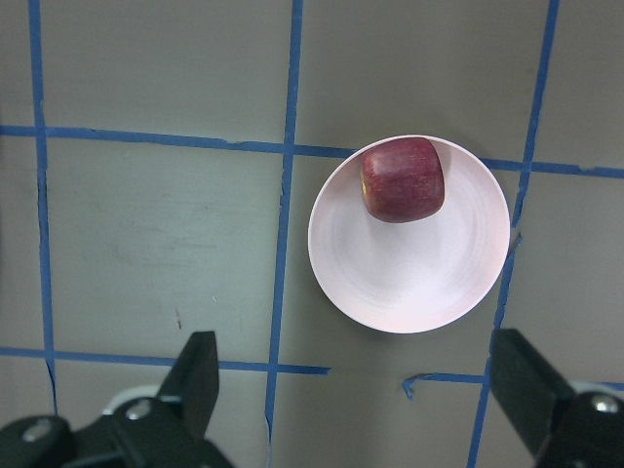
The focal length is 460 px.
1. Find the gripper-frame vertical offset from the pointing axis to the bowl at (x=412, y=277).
down: 73 millimetres
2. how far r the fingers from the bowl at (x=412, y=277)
328 millimetres
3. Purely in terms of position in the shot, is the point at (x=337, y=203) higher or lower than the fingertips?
higher
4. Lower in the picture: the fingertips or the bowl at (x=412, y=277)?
the fingertips
